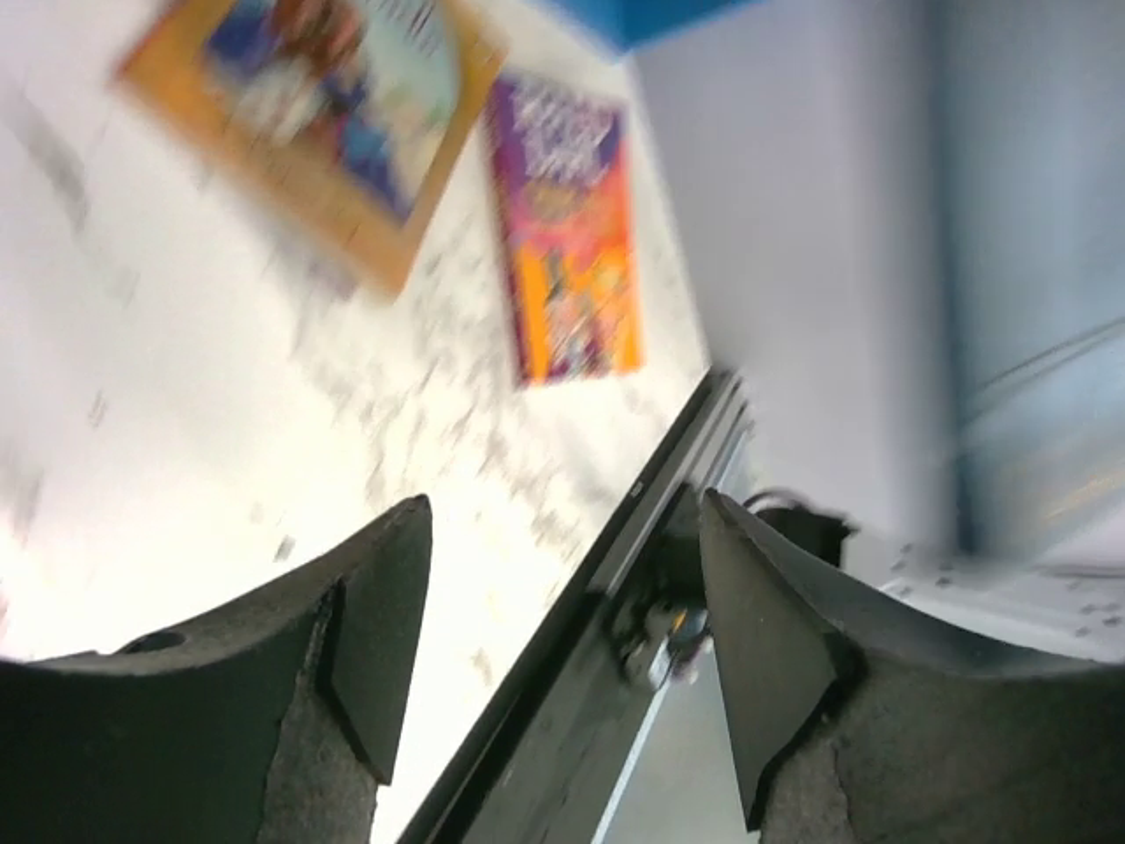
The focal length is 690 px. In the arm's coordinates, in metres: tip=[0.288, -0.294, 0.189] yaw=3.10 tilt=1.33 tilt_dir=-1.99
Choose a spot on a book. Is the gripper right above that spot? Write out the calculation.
Book: pixel (341, 106)
Where the gripper would land: (159, 545)
Error right in the image ≈ 0.041 m
Error up in the image ≈ 0.200 m
Image right, in the arm's axes = (cos(yaw), sin(yaw)) = (cos(3.10), sin(3.10)) = (-0.999, 0.042)
Image up, in the arm's axes = (-sin(yaw), cos(yaw)) = (-0.042, -0.999)
Move = error right × image right + error up × image up = 0.041 × (-0.999, 0.042) + 0.200 × (-0.042, -0.999) = (-0.049, -0.198) m
Goal = tip + move = (0.288, -0.294) + (-0.049, -0.198) = (0.239, -0.492) m
Length of the move = √((-0.049)² + (-0.198)²) = 0.204 m
Lined up (within 0.02 m)? 0.204 ≥ 0.02, so no
